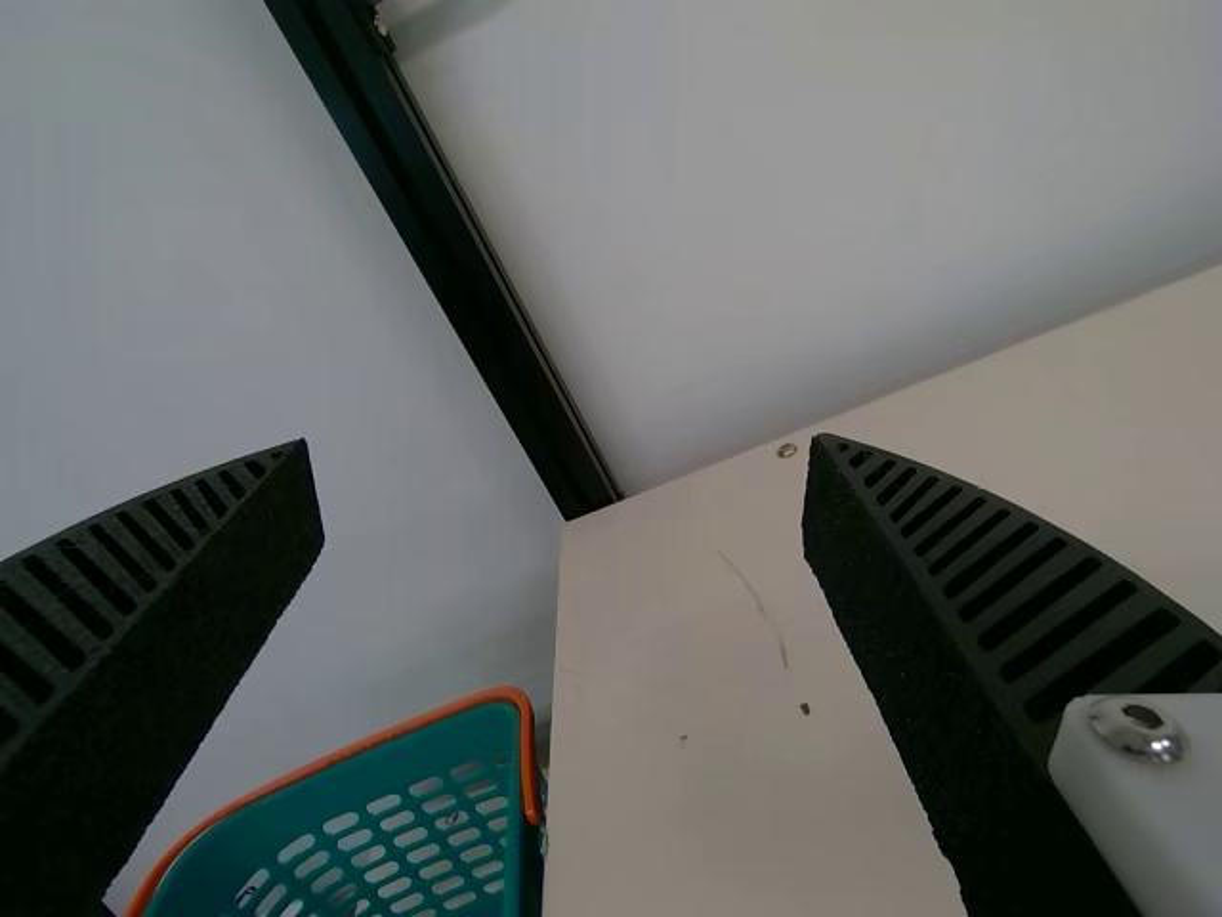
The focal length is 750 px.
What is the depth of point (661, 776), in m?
0.340
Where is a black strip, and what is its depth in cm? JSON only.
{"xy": [346, 58], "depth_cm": 41.8}
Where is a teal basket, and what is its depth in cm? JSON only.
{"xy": [413, 830], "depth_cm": 54.0}
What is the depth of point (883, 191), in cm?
49.4
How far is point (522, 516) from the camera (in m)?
0.607
